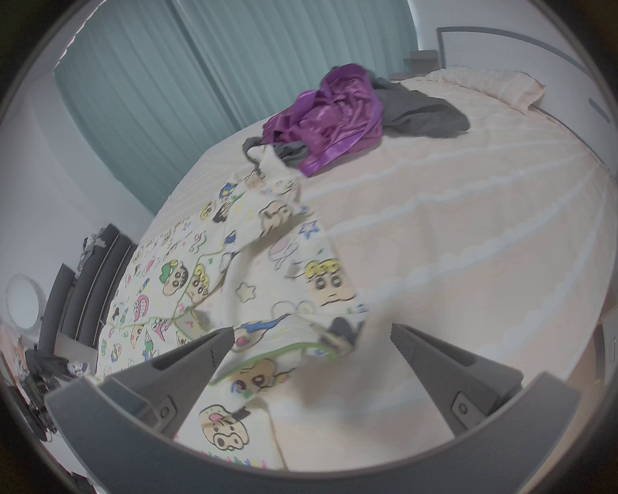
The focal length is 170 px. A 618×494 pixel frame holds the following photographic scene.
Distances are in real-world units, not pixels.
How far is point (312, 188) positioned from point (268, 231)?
0.338 feet

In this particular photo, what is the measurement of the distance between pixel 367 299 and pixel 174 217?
21.07 inches

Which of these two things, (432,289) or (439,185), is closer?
(432,289)

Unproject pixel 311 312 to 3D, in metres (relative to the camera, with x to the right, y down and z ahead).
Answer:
(0.002, 0.052, 0.128)

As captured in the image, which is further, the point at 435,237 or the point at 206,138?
the point at 206,138

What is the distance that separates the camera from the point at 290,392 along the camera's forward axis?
0.323ft

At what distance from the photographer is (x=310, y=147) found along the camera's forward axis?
0.790 feet

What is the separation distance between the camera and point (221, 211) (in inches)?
10.05

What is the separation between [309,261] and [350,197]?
103 mm

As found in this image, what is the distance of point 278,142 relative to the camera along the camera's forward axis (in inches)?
12.06

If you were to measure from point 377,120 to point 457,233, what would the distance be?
22.1 cm

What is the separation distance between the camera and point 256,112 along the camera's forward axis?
1125 millimetres

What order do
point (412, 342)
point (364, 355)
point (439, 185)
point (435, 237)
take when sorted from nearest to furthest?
point (412, 342) → point (364, 355) → point (435, 237) → point (439, 185)

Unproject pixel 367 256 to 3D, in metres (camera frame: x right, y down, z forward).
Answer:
(0.054, 0.009, 0.148)

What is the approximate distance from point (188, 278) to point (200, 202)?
26.2 cm

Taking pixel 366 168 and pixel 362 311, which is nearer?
pixel 362 311

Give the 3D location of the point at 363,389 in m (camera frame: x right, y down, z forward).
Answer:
(0.037, 0.097, 0.088)

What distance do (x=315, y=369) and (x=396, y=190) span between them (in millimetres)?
202

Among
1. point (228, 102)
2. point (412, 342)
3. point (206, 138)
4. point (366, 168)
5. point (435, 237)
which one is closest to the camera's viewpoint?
point (412, 342)

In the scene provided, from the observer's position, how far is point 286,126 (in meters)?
0.291

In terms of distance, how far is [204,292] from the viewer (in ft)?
0.579

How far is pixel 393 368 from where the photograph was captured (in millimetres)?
91

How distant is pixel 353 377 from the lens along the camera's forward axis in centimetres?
9.6
